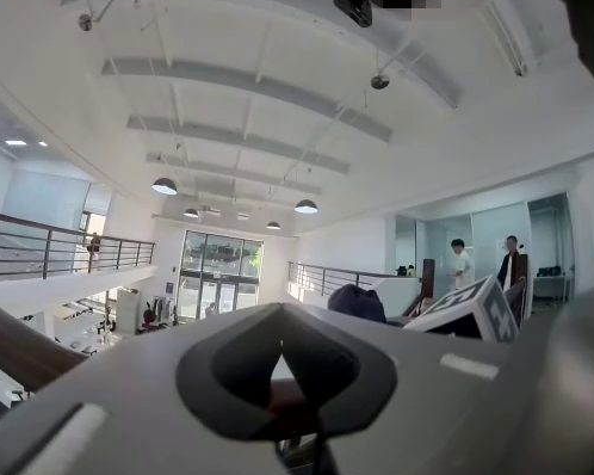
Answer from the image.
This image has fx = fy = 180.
At what distance from the camera does the spot at pixel (406, 284) appear? Round it.
Approx. 193 cm.

Could you estimate how far the spot at pixel (354, 228) is from the camera? Round it.
Approx. 345 cm.

In this image, is the spot at pixel (351, 86) over 72 cm away from the camera? Return a boolean.
True

More than 700 cm between the camera and the spot at pixel (276, 204)? Return a boolean.
False

how far away is the spot at pixel (440, 140) from the camera in this shot
Round it.
Approx. 176 cm.

Estimate, in the real 3D scene, the distance from the spot at pixel (354, 228) to the spot at pixel (440, 140). Round it.
Approx. 209 cm.

